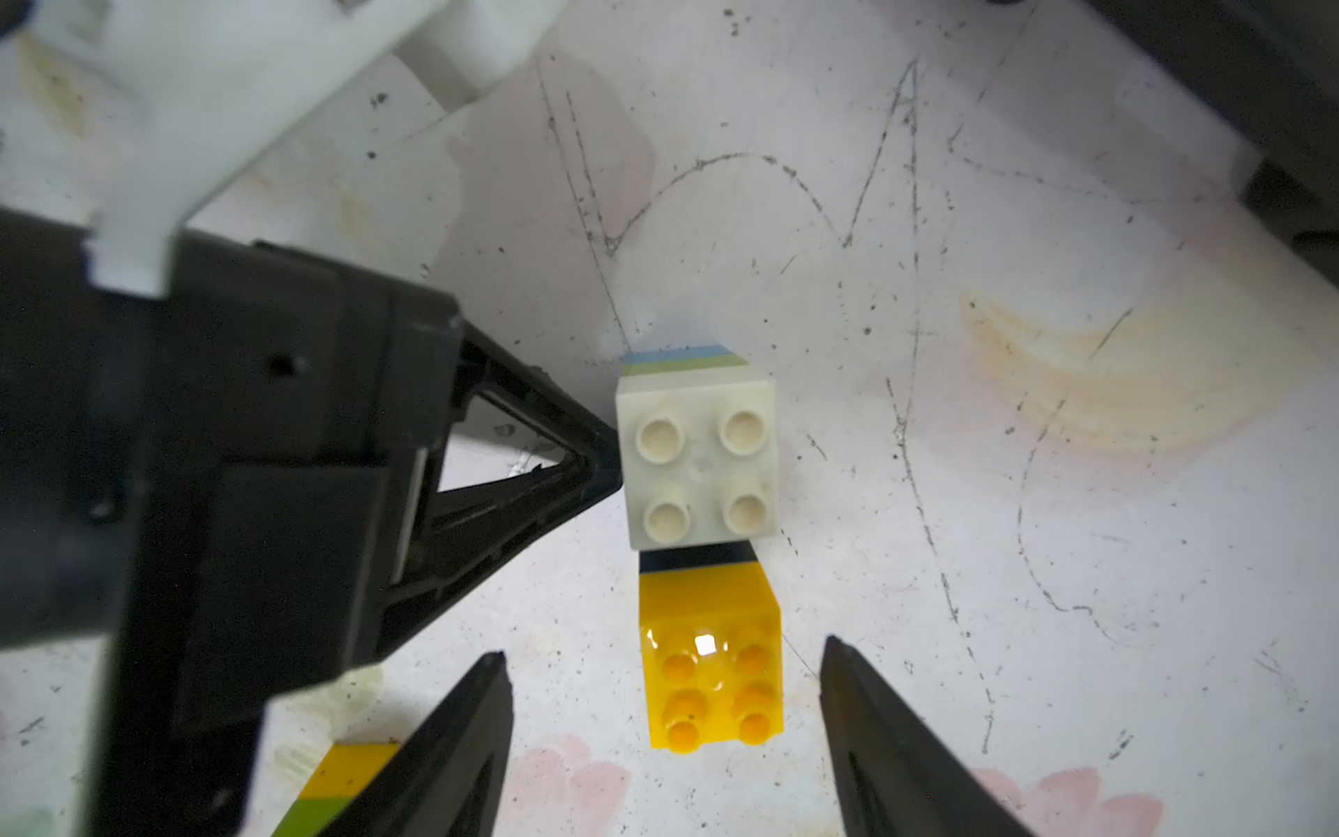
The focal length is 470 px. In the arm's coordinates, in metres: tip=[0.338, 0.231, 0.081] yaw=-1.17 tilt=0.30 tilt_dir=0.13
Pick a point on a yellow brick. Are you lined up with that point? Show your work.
Yellow brick: pixel (713, 696)
Going straight down, the gripper lands at: (663, 655)
Gap right in the image ≈ 0.012 m
Gap up in the image ≈ -0.010 m
Image right, in the arm's axes = (cos(yaw), sin(yaw)) = (cos(-1.17), sin(-1.17)) = (0.390, -0.921)
Image up, in the arm's axes = (-sin(yaw), cos(yaw)) = (0.921, 0.390)
Move = gap right * image right + gap up * image up = 0.012 * (0.390, -0.921) + (-0.010) * (0.921, 0.390) = (-0.005, -0.015) m
Goal = tip + move = (0.338, 0.231) + (-0.005, -0.015) = (0.333, 0.216) m
Distance to move = sqrt((-0.005)^2 + (-0.015)^2) = 0.016 m
Lined up (within 0.02 m)? 0.016 < 0.02, so yes
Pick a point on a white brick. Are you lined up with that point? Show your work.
White brick: pixel (699, 464)
Going straight down, the gripper lands at: (663, 655)
Gap right in the image ≈ 0.007 m
Gap up in the image ≈ 0.040 m
Image right, in the arm's axes = (cos(yaw), sin(yaw)) = (cos(-1.17), sin(-1.17)) = (0.390, -0.921)
Image up, in the arm's axes = (-sin(yaw), cos(yaw)) = (0.921, 0.390)
Move = gap right * image right + gap up * image up = 0.007 * (0.390, -0.921) + 0.040 * (0.921, 0.390) = (0.040, 0.009) m
Goal = tip + move = (0.338, 0.231) + (0.040, 0.009) = (0.378, 0.240) m
Distance to move = sqrt(0.040^2 + 0.009^2) = 0.041 m
Lined up (within 0.02 m)? 0.041 >= 0.02, so no
